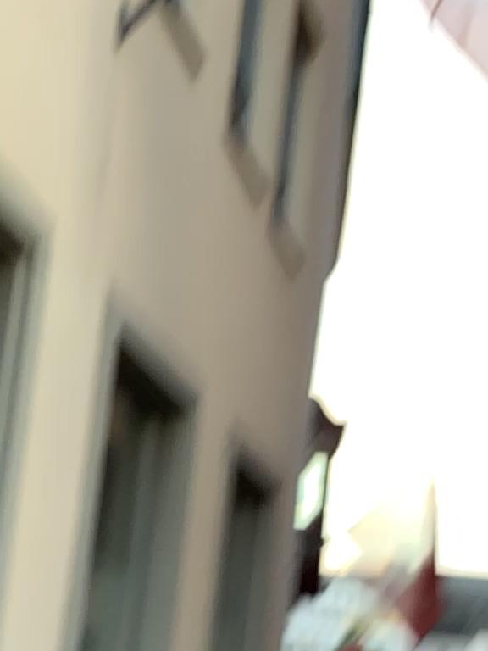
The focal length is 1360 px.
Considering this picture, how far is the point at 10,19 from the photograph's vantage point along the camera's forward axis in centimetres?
432

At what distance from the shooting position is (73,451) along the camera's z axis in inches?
188

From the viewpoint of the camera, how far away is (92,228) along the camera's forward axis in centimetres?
497

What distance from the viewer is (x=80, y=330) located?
189 inches
